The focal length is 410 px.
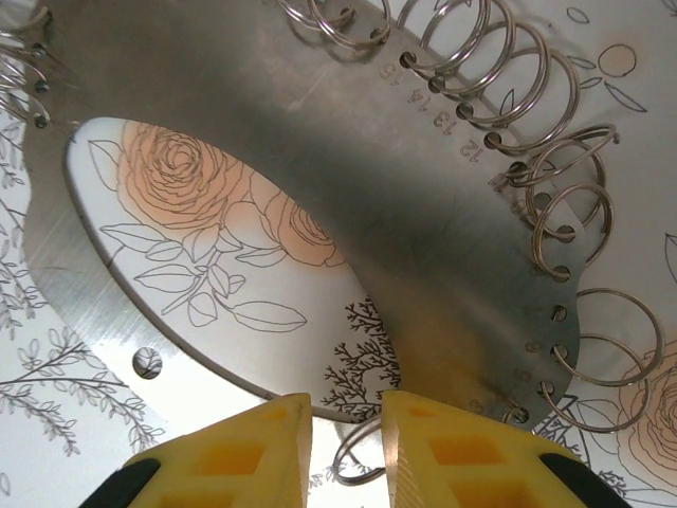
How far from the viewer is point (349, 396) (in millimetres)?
111

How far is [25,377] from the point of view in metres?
0.122

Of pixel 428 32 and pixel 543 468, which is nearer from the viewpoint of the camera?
pixel 543 468

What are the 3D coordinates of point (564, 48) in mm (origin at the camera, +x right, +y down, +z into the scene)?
(55, -51, 101)

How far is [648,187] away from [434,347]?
6.5 cm

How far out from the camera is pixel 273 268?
0.367ft

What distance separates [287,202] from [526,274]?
6.4 cm

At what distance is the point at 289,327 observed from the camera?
0.112m

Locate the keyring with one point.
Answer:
[534, 239]

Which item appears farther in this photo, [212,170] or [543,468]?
[212,170]

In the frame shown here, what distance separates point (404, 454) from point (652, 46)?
0.109 metres

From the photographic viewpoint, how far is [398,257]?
0.107m

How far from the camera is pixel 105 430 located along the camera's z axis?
12.0cm

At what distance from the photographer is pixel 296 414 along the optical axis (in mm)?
78

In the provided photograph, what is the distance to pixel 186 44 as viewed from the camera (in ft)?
0.365

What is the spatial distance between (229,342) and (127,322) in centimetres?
3.1

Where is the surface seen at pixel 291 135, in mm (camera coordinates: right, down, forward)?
(-13, -31, 109)
